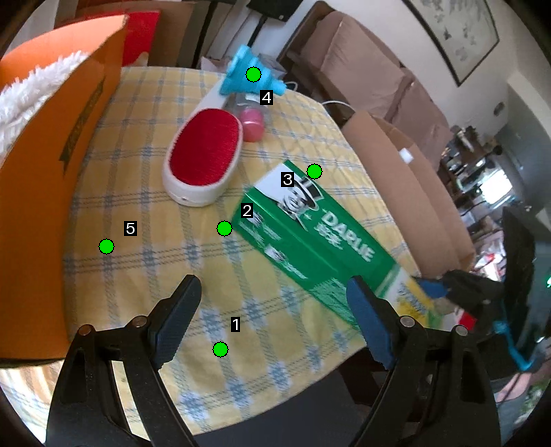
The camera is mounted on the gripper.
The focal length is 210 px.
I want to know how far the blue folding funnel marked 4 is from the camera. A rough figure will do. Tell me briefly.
Around 185 mm.
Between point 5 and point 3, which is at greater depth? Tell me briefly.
point 3
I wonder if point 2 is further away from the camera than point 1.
Yes.
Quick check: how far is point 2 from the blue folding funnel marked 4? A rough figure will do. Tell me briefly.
About 165 mm, straight-line.
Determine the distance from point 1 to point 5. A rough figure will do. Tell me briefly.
Straight line: 97 mm.
